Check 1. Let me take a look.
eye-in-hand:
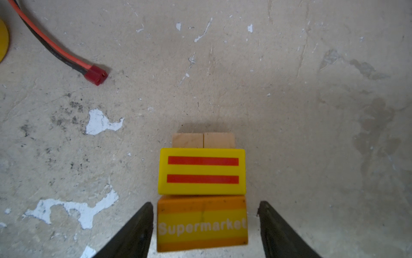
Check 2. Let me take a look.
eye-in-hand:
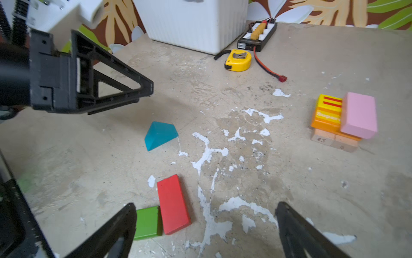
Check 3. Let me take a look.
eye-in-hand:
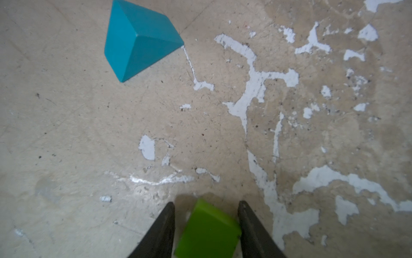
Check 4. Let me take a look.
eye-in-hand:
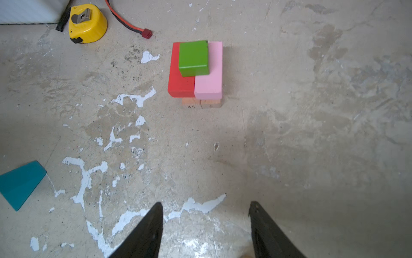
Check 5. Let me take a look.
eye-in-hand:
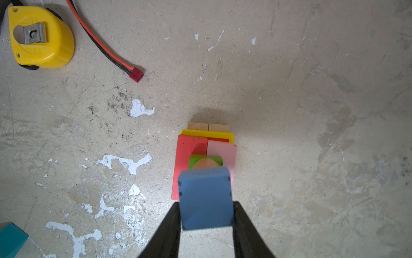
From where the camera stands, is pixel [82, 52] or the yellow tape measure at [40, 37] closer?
the yellow tape measure at [40, 37]

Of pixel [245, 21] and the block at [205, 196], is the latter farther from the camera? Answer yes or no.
no

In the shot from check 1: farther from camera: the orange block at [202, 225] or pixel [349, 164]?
pixel [349, 164]

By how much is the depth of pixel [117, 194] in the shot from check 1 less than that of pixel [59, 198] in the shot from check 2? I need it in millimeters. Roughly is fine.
104 millimeters

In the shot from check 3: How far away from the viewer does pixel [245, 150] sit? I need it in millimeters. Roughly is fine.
about 104 millimeters

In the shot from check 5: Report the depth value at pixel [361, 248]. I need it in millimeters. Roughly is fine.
about 193 millimeters

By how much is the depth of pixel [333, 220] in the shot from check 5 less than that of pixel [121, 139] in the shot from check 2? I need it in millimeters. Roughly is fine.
82 millimeters

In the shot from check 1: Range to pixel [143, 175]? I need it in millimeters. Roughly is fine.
about 121 millimeters

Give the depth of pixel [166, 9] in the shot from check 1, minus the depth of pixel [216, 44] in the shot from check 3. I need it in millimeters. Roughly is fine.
27 millimeters

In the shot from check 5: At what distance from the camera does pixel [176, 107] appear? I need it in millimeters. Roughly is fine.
about 183 millimeters

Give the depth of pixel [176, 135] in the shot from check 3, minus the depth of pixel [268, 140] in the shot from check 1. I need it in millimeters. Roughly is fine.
-25 millimeters

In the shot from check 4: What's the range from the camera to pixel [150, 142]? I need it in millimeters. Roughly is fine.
about 194 millimeters

